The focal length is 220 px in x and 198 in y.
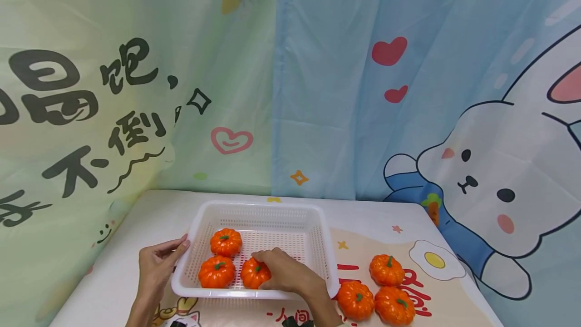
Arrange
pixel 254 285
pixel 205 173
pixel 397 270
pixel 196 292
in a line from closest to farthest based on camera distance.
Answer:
1. pixel 196 292
2. pixel 254 285
3. pixel 397 270
4. pixel 205 173

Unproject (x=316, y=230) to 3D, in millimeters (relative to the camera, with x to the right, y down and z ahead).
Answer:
(94, 207, 625)

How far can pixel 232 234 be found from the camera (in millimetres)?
603

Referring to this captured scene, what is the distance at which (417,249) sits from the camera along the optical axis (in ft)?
2.209

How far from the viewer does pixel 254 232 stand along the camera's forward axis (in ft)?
2.215

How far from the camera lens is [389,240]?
69.1 centimetres

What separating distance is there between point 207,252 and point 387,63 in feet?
2.229

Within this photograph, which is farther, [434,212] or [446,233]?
[434,212]

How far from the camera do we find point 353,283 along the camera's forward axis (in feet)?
1.728

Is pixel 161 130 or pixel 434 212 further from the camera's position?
pixel 434 212

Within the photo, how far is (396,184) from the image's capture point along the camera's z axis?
0.805 metres

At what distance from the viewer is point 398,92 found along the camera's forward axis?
22.21 inches

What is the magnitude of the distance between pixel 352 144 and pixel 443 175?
0.361 meters

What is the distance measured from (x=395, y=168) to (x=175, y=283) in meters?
0.713

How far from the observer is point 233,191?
810 millimetres

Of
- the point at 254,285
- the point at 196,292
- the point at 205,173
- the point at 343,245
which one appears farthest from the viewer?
the point at 205,173

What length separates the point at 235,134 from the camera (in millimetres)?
656

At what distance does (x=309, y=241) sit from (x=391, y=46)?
22.60 inches

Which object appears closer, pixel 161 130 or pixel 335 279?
pixel 335 279

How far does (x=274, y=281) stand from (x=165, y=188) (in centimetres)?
55.9

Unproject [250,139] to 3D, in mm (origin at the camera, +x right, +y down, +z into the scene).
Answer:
(-95, -82, 673)

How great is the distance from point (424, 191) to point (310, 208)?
0.442m

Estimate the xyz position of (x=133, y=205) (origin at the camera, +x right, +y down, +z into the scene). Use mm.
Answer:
(-470, 146, 709)
